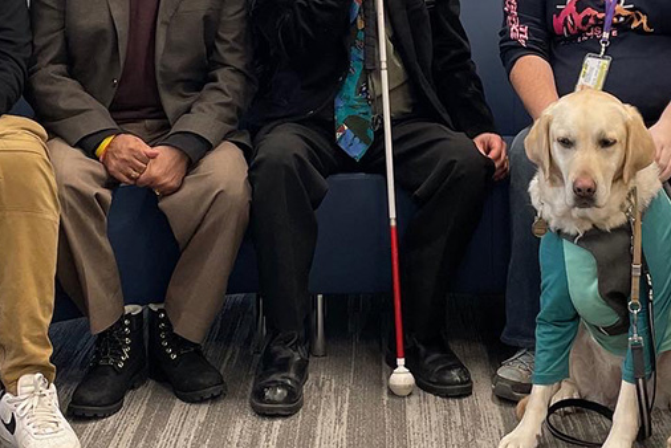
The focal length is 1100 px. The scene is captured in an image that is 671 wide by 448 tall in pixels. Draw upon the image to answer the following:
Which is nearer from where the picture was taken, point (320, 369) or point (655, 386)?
point (655, 386)

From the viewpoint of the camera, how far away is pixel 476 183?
2.65 m

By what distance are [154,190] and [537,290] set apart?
3.06 feet

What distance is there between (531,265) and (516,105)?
32.1 inches

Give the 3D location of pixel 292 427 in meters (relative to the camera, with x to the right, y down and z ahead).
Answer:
(-0.09, 0.44, 2.43)

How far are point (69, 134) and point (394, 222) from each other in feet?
2.63

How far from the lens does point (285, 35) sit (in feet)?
9.07

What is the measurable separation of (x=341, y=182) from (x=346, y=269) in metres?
0.22

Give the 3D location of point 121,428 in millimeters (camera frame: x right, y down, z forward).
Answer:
(-465, 445, 2450)

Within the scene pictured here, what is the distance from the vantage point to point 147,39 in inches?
111

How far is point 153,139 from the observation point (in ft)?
9.18

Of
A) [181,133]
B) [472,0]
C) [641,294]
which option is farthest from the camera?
[472,0]

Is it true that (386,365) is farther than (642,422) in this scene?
Yes

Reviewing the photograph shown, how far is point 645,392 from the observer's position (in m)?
2.19

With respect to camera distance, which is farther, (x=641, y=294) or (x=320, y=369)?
(x=320, y=369)

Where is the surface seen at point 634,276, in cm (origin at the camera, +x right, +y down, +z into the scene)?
(59, 10, 216)

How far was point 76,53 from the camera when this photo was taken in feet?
9.20

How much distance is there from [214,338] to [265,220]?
576 mm

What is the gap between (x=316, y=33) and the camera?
108 inches

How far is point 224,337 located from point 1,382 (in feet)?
2.55

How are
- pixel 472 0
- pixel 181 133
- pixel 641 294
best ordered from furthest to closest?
pixel 472 0 > pixel 181 133 > pixel 641 294

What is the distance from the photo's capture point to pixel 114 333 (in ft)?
8.63

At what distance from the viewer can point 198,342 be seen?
2.65 m
